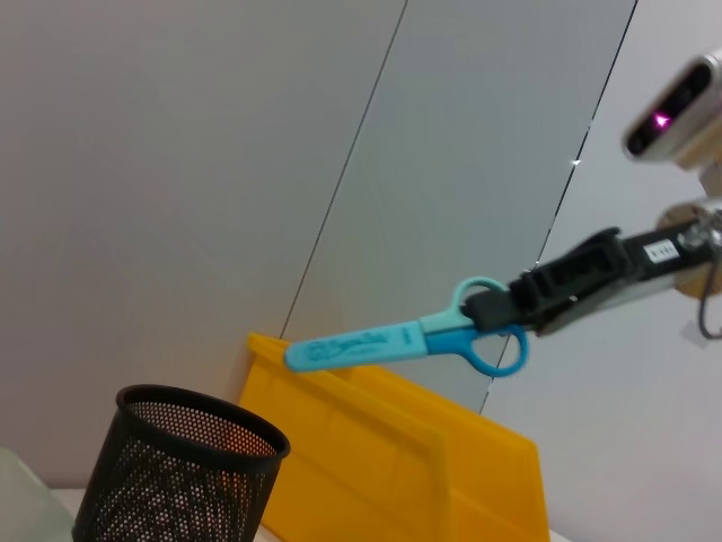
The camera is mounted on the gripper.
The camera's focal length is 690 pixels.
Along the camera's viewing axis, point (x=258, y=219) is 19.5 in out.
The 3D distance between point (x=253, y=376) and point (x=480, y=399) comes to 16.5 in.
The distance from the camera to point (x=622, y=526) is 29.9 in.
